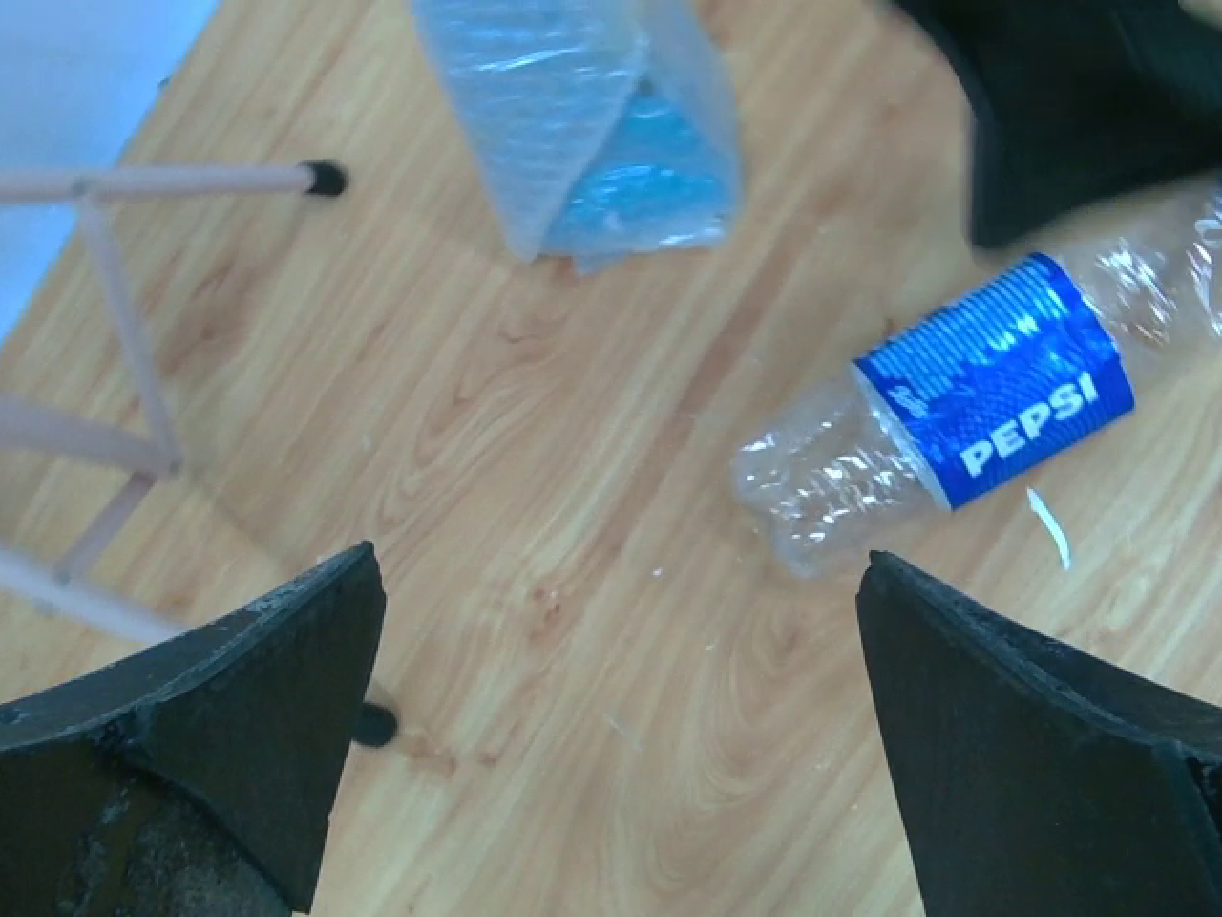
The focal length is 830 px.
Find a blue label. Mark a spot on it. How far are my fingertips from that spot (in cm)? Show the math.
Where the fingertips would meet: pixel (620, 563), depth ≈ 14.9 cm
Blue label: pixel (997, 381), depth ≈ 29.0 cm
Ahead = object depth − fingertip depth = 29.0 − 14.9 = 14.1 cm
Right of the fingertips ≈ 13.2 cm
Down from the fingertips ≈ -4.8 cm
Distance = √(ahead² + right² + down²) = √(14.1² + 13.2² + (-4.8)²) = 19.9 cm
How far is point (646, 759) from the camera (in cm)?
35.3
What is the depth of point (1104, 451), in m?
0.321
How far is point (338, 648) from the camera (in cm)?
12.5
